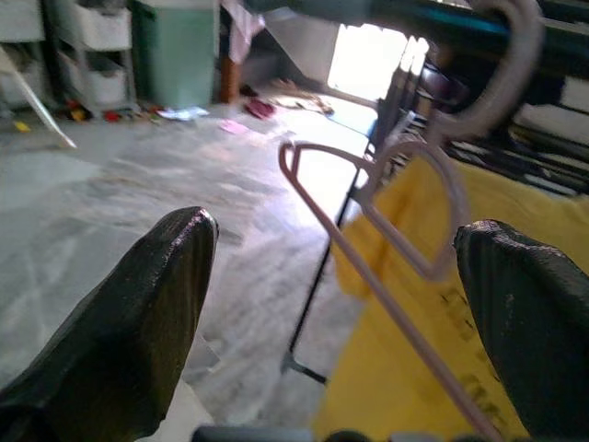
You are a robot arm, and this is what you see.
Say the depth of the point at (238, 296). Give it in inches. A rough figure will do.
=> 41 in.
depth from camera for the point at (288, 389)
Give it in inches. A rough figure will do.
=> It's roughly 34 in from the lens.
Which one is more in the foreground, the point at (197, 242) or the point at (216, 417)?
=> The point at (197, 242), I think.
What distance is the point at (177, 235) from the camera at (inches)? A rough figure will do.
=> 3 in from the camera.
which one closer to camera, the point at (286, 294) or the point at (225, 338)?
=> Should be the point at (225, 338).
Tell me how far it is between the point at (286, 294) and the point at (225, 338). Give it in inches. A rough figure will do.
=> They're about 9 in apart.
